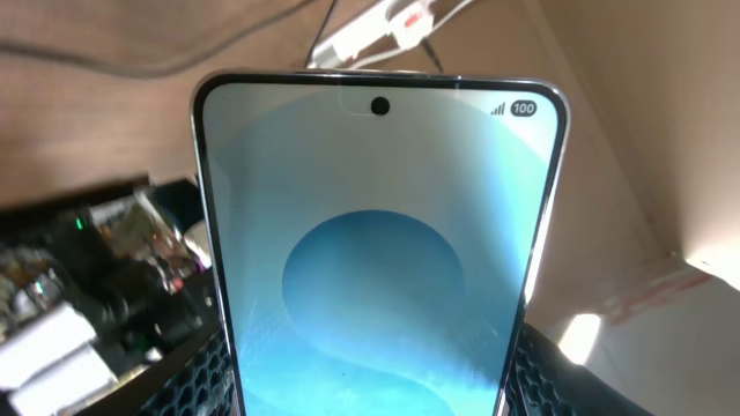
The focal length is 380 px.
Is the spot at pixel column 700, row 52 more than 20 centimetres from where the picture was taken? Yes
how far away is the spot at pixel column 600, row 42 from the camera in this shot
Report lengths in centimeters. 65.3 centimetres
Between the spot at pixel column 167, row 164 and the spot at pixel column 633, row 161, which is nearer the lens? The spot at pixel column 167, row 164
